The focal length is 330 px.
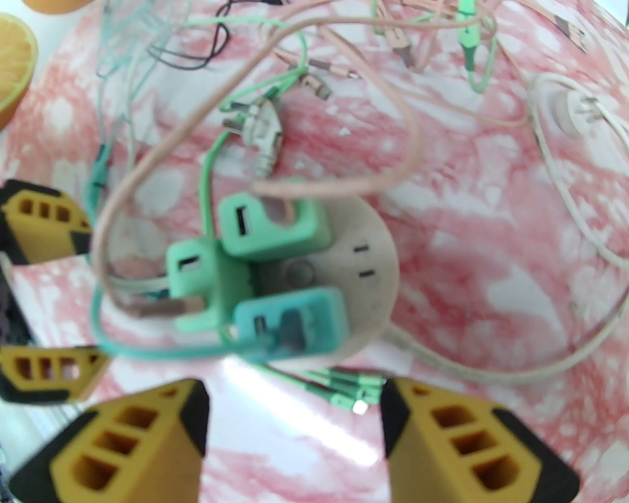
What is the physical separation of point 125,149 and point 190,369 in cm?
19.4

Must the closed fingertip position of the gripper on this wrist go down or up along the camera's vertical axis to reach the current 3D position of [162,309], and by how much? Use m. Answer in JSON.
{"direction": "up", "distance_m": 0.025}

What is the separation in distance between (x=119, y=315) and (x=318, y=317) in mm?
186

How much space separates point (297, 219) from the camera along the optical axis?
4.89 inches

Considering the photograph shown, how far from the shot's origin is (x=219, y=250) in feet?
0.44

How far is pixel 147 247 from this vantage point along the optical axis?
0.755 ft

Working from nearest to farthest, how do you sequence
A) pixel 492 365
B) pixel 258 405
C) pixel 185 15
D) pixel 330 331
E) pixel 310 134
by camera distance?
pixel 330 331 → pixel 492 365 → pixel 258 405 → pixel 310 134 → pixel 185 15

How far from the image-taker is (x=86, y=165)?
269 mm

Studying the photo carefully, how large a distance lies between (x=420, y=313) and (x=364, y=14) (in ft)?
0.77

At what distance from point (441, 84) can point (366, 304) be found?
161 millimetres

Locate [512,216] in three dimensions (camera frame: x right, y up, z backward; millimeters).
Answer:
(136, 14, -169)

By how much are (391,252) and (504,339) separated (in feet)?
0.31

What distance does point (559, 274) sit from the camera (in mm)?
154

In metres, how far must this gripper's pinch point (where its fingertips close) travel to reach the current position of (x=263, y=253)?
0.07

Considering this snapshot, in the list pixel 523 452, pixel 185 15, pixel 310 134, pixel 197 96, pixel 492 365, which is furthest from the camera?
pixel 185 15

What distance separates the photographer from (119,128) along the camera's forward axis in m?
0.26

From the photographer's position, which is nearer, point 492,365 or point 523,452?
point 523,452

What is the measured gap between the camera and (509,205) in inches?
6.72

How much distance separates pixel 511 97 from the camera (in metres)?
0.18

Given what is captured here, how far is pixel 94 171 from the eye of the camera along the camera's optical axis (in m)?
0.25

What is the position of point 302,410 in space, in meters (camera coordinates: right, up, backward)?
(0.005, -0.106, -0.183)

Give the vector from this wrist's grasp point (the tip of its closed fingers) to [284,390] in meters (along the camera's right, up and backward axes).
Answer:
(-0.008, -0.045, -0.098)

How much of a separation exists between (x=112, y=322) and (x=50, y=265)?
11.6 cm

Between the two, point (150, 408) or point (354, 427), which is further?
point (354, 427)

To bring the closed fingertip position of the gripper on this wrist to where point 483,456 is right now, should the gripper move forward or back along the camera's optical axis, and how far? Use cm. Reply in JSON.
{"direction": "back", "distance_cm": 4.5}

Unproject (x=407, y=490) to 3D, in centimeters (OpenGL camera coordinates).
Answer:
(2.9, -6.5, -6.1)

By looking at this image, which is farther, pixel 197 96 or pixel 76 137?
pixel 76 137
